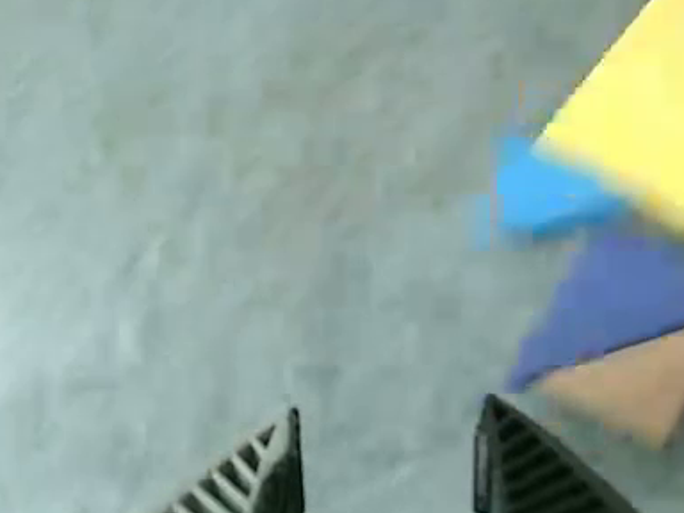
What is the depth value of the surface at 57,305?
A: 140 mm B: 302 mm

B

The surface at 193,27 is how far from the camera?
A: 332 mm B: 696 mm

A

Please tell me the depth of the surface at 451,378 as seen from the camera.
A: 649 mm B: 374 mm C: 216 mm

C

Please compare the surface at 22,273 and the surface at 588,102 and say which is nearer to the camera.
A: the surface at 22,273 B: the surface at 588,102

B

